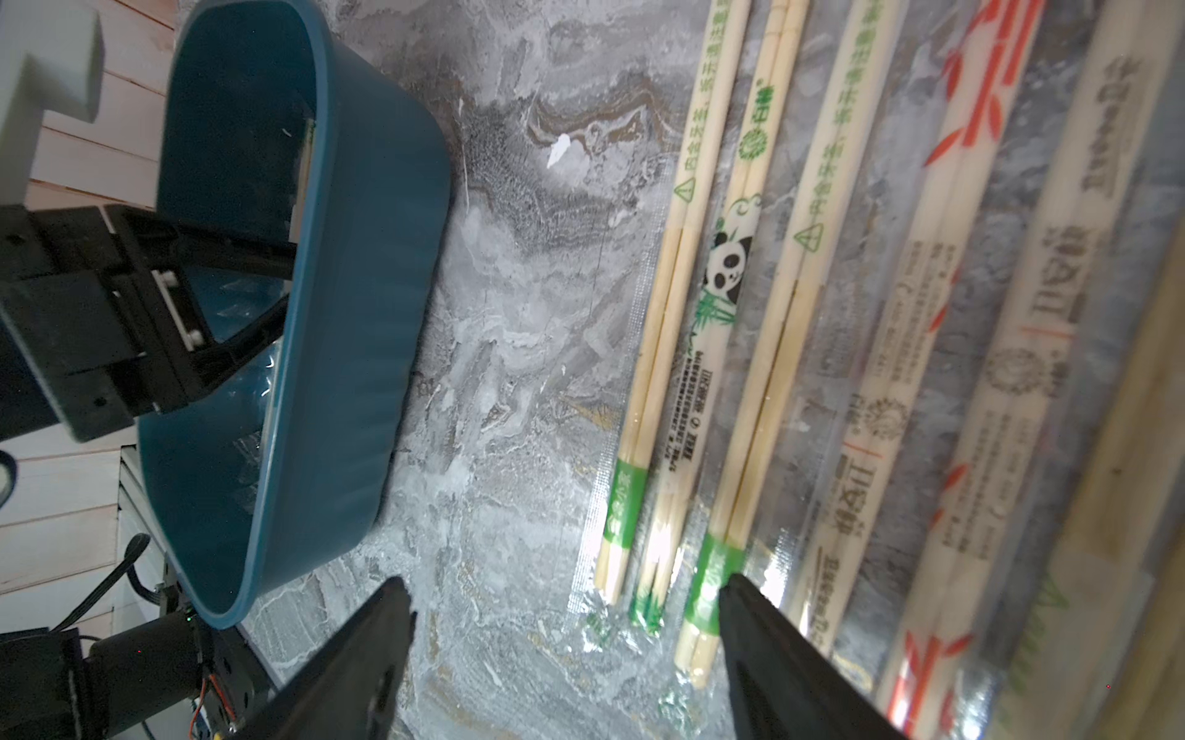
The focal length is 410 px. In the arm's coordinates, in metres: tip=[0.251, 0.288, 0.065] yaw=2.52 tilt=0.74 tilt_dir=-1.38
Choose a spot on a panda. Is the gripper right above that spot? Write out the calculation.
Panda: at (730, 253)
Spot straight below the gripper: (654, 532)
Error right in the picture ≈ 0.024 m
Error up in the picture ≈ 0.083 m
Picture right, in the arm's axes = (cos(yaw), sin(yaw)) = (cos(2.52), sin(2.52)) = (-0.813, 0.582)
Picture up, in the arm's axes = (-sin(yaw), cos(yaw)) = (-0.582, -0.813)
Move = error right × picture right + error up × picture up = 0.024 × (-0.813, 0.582) + 0.083 × (-0.582, -0.813) = (-0.068, -0.054) m
New position = tip + move = (0.251, 0.288) + (-0.068, -0.054) = (0.183, 0.234) m
Distance to move = √((-0.068)² + (-0.054)²) = 0.087 m
Lined up (within 0.02 m)? 0.087 ≥ 0.02, so no
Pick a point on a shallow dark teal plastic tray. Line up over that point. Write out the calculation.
Shallow dark teal plastic tray: at (265, 73)
Spot straight below the gripper: (654, 532)
Error right in the picture ≈ -0.193 m
Error up in the picture ≈ 0.192 m
Picture right, in the arm's axes = (cos(yaw), sin(yaw)) = (cos(2.52), sin(2.52)) = (-0.813, 0.582)
Picture up, in the arm's axes = (-sin(yaw), cos(yaw)) = (-0.582, -0.813)
Move = error right × picture right + error up × picture up = -0.193 × (-0.813, 0.582) + 0.192 × (-0.582, -0.813) = (0.045, -0.268) m
New position = tip + move = (0.251, 0.288) + (0.045, -0.268) = (0.296, 0.020) m
Distance to move = √(0.045² + (-0.268)²) = 0.272 m
Lined up before moving (within 0.02 m)? 0.272 ≥ 0.02, so no
